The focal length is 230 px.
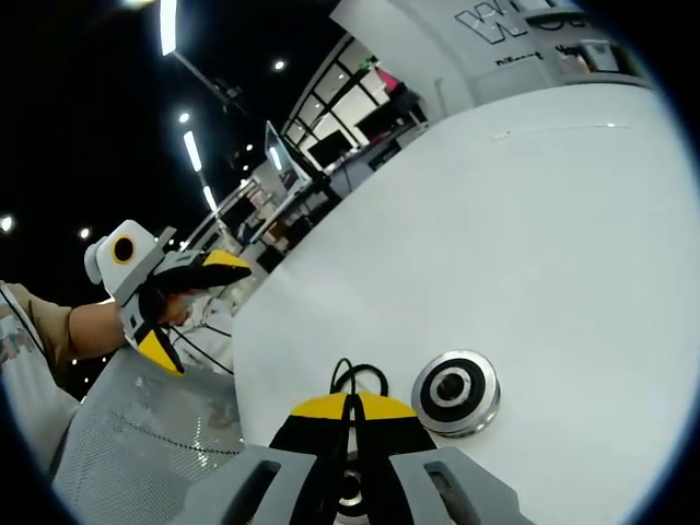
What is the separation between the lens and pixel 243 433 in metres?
0.177

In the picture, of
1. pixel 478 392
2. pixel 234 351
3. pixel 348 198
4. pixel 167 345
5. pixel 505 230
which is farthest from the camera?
pixel 348 198

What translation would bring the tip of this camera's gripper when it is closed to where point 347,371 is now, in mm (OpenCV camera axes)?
(-8, 9, 37)

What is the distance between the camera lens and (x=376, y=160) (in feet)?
6.251

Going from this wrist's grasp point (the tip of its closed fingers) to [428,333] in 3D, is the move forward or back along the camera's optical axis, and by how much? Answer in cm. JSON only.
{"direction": "forward", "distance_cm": 2.0}

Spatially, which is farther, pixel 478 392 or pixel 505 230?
pixel 505 230

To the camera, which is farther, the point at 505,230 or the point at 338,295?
the point at 338,295

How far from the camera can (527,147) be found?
222 mm

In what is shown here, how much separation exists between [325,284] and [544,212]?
0.876ft

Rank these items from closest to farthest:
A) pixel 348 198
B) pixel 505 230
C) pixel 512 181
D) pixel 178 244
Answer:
pixel 505 230 < pixel 512 181 < pixel 348 198 < pixel 178 244

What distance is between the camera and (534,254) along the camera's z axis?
0.124 meters

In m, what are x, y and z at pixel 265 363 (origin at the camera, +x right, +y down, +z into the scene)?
(-0.108, 0.107, 0.257)

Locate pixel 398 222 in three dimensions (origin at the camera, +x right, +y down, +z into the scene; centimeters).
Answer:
(6.2, -7.4, 30.6)

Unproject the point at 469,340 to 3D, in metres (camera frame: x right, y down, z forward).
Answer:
(0.068, 0.037, 0.120)

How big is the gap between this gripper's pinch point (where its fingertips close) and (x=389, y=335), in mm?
51

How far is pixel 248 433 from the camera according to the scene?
0.174 metres

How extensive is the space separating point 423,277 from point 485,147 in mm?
314

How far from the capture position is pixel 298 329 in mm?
266

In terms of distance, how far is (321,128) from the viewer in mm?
3670

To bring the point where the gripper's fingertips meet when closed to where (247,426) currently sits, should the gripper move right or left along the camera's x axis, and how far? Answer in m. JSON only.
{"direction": "left", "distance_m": 0.112}

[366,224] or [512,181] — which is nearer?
[512,181]

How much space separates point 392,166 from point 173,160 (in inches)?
129.21

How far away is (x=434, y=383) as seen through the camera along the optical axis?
9.5 cm

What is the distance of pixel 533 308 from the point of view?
0.335 ft

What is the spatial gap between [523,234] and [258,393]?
0.971ft

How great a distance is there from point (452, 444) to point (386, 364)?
0.074 m

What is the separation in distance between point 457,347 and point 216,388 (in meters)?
0.312
